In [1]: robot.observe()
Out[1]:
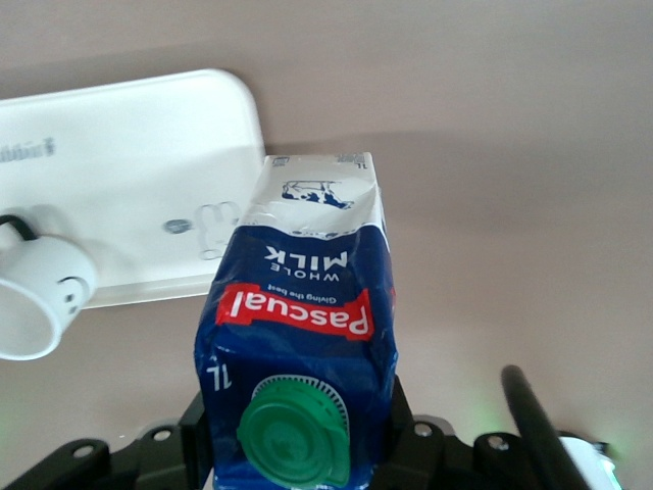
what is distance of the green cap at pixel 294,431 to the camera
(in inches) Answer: In this image, the depth of the green cap at pixel 294,431 is roughly 4.7 in.
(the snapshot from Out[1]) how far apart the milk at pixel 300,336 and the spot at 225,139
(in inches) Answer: As the crow flies, the milk at pixel 300,336 to the spot at 225,139 is 10.6 in.
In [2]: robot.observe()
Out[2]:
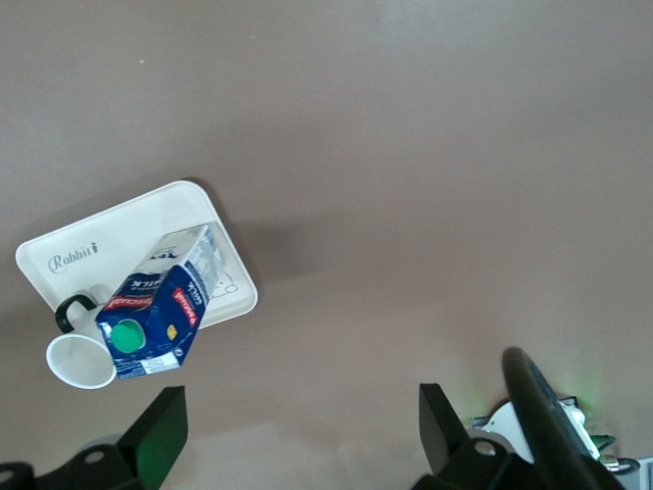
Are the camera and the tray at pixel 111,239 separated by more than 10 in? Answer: Yes.
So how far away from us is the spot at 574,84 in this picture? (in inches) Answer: The camera is separated from the spot at 574,84 by 19.0 in.
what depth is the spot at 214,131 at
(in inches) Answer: The distance between the lens and the spot at 214,131 is 19.9 in.
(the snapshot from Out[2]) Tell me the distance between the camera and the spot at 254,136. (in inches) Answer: The estimated depth of the spot at 254,136 from the camera is 20.0 in.
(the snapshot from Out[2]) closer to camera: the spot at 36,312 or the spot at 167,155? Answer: Measured from the camera, the closer of the spot at 36,312 and the spot at 167,155 is the spot at 167,155.
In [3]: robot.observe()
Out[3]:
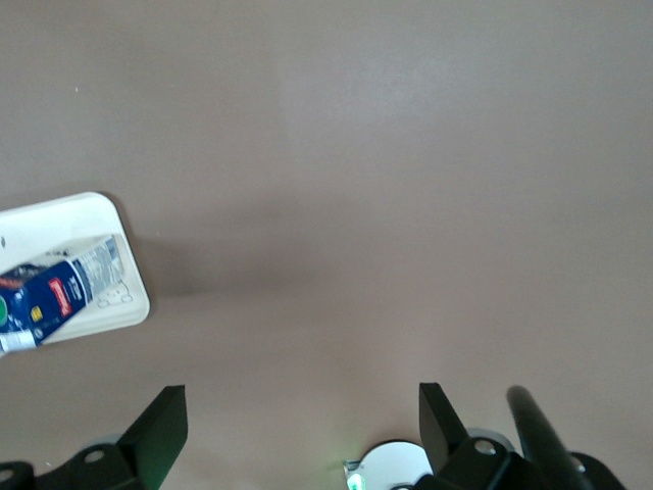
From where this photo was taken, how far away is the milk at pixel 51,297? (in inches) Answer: The milk at pixel 51,297 has a depth from the camera of 18.4 in.
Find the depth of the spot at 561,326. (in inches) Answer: Measured from the camera, the spot at 561,326 is 26.4 in away.
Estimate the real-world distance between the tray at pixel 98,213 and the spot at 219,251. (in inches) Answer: The spot at 219,251 lies at a distance from the tray at pixel 98,213 of about 7.6 in.
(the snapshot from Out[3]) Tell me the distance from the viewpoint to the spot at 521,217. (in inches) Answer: Along the camera's viewing axis, the spot at 521,217 is 24.4 in out.
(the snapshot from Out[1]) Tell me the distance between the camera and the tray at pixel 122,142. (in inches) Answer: The camera sees the tray at pixel 122,142 at a depth of 14.0 in.
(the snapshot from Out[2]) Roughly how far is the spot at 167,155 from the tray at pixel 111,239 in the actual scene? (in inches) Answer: The 3D distance between the spot at 167,155 and the tray at pixel 111,239 comes to 6.1 in.
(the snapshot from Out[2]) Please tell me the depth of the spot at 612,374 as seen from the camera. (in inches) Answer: In camera coordinates, the spot at 612,374 has a depth of 26.6 in.
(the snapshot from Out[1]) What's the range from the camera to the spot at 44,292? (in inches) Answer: Along the camera's viewing axis, the spot at 44,292 is 13.5 in out.
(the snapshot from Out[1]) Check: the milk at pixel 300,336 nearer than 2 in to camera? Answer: No.
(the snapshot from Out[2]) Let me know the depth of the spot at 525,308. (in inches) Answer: Judging by eye, the spot at 525,308 is 24.3 in from the camera.
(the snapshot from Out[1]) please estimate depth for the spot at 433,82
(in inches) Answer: The depth of the spot at 433,82 is 13.4 in.
